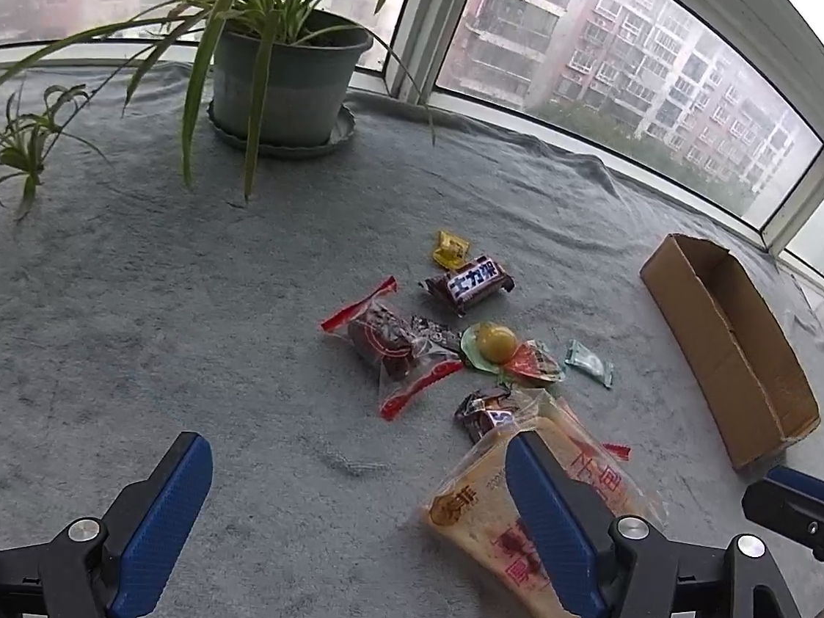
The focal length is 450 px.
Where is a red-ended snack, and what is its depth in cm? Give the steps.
Pixel: (407, 360)
Endpoints: (357, 301), (422, 389)
Apparent size = sqrt((422 - 357)**2 + (389 - 301)**2) = 109 px
True size ~ 6.6 cm
Depth = focal length * true size / apparent size = 450 * 6.6 / 109 = 27.2 cm
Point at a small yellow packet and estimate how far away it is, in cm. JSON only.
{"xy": [452, 247], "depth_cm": 36.1}
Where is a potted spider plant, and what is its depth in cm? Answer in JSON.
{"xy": [285, 58], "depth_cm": 31.4}
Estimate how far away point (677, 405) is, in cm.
33.1
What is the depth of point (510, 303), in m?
0.35
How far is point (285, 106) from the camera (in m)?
0.36
